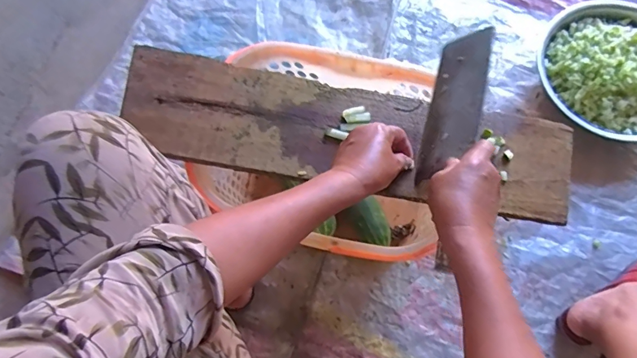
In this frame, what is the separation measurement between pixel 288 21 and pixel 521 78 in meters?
0.52

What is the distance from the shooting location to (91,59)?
1.02 metres

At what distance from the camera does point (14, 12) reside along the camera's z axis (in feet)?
2.83

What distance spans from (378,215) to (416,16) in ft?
1.56

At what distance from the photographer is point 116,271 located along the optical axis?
0.30 m

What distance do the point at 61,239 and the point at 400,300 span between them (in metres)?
0.58

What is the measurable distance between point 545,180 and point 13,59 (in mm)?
1100

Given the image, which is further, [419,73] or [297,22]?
[297,22]

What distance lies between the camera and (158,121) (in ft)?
1.99

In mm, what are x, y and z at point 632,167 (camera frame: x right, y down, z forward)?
(594, -22, 801)

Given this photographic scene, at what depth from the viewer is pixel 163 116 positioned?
0.61 m

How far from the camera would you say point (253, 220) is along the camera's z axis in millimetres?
376

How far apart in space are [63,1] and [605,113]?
44.35 inches

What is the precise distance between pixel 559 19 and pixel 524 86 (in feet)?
0.45

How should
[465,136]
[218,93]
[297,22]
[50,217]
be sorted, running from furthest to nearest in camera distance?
[297,22]
[218,93]
[465,136]
[50,217]

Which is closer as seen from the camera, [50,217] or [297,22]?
[50,217]

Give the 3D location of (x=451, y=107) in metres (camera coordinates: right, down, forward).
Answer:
(0.171, -0.093, 0.544)

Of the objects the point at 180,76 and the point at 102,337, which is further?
the point at 180,76

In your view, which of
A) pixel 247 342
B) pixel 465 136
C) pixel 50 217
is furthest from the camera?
pixel 247 342

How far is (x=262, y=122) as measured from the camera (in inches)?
23.44

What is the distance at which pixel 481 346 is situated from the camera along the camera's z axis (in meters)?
0.35

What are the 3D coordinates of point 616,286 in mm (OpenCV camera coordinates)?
(483, 173, 685)

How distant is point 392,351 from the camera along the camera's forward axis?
28.47 inches
